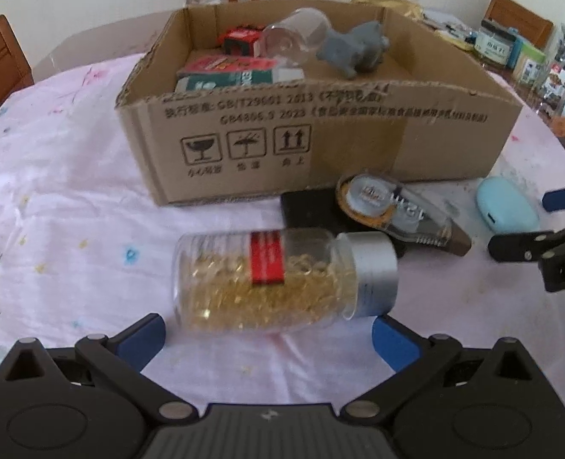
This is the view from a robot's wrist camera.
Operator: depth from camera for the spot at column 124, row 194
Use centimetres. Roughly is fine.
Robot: Depth: 19 centimetres.
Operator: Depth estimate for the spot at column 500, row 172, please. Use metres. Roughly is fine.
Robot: 0.23 metres or so.
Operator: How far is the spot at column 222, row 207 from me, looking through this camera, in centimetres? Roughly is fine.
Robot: Its depth is about 19 centimetres.
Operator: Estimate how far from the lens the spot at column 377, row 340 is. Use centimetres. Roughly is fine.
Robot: 13 centimetres.
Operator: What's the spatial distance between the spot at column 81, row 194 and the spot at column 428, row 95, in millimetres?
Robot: It comes to 229 millimetres.
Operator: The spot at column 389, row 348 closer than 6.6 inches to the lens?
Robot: yes
